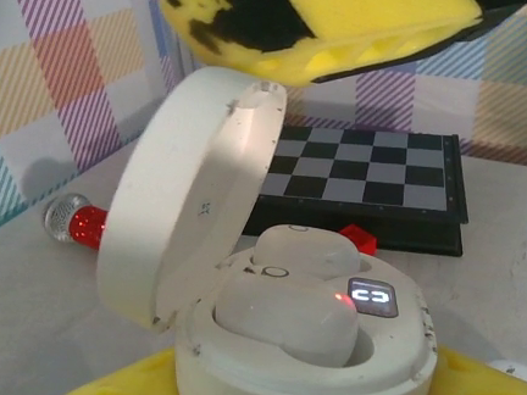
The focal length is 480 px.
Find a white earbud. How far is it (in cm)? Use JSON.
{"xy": [295, 313], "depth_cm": 6.4}
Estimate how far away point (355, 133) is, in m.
0.596
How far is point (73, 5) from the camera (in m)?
0.601
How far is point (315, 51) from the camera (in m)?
0.084
